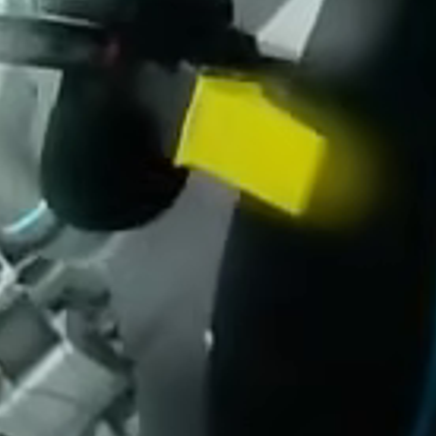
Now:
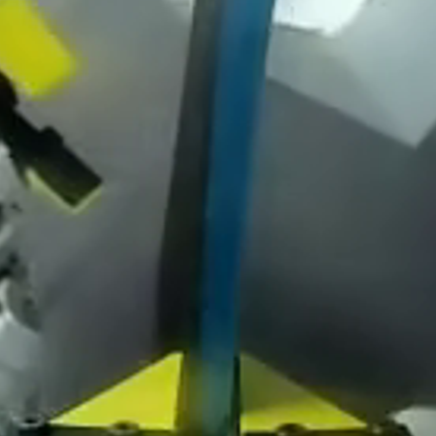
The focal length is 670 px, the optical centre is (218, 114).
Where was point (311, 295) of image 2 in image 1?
hidden
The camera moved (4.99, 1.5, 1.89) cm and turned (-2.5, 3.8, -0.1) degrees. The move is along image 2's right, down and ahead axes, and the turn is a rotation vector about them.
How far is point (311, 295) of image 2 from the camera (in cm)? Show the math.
Match in image 1: hidden, so can't triangulate
Depth: about 39.9 cm
